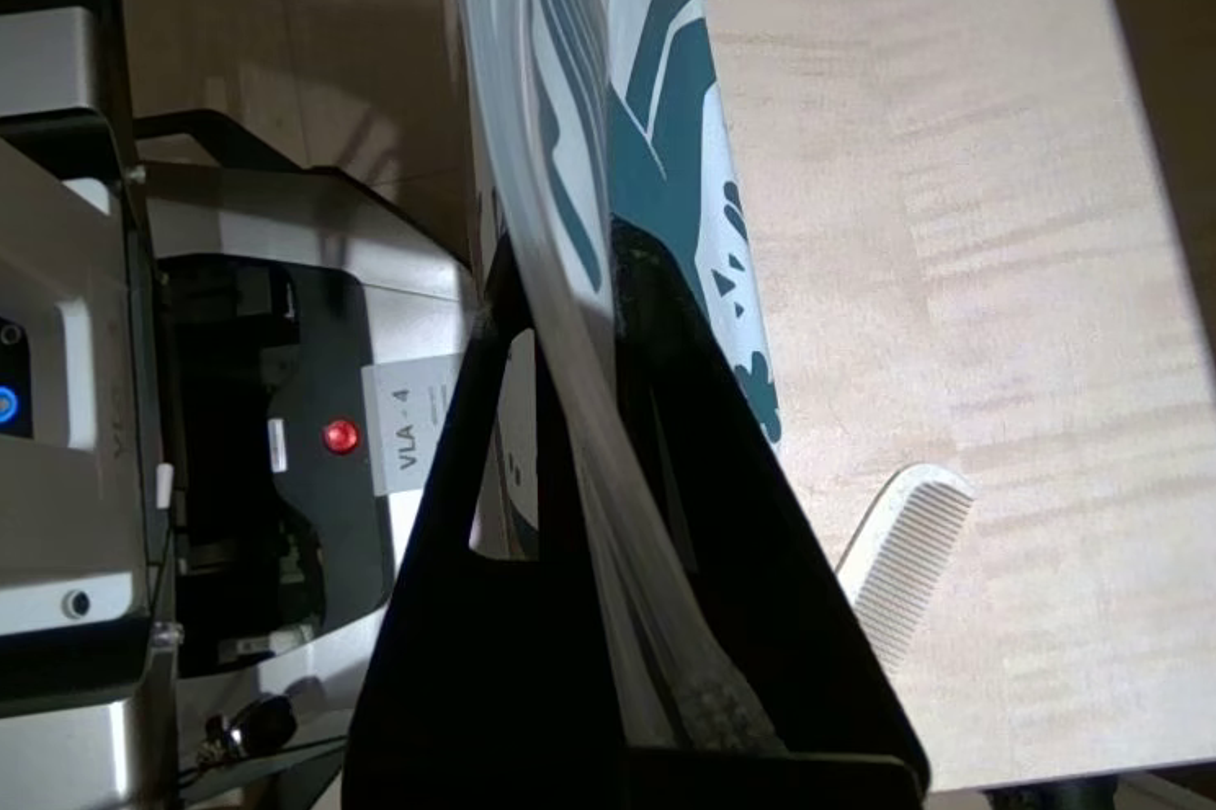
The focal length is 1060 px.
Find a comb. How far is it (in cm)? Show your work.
Pixel: (903, 544)
Edge pixels: (852, 539), (937, 581)
Apparent span = sqrt((937 - 852)^2 + (581 - 539)^2) = 95 px
Real span ≈ 2.6 cm
Distance from the camera = focal length * real span / apparent span = 1060 * 2.6 / 95 = 29.0 cm
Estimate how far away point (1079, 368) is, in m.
0.306
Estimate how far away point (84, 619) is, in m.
0.439
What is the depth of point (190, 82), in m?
1.153
